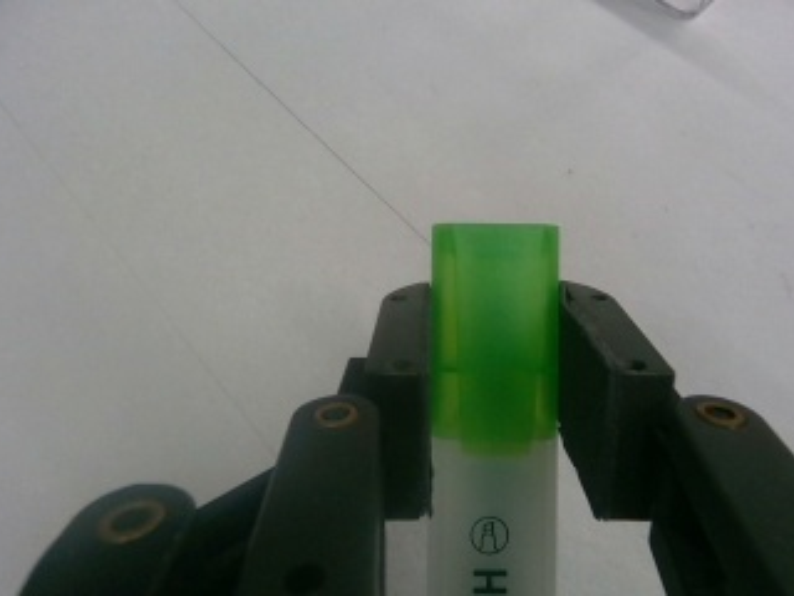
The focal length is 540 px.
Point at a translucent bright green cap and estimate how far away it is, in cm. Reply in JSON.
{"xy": [495, 261], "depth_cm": 8.9}
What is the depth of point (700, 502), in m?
0.059
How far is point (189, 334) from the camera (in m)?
0.201
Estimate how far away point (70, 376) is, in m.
0.196
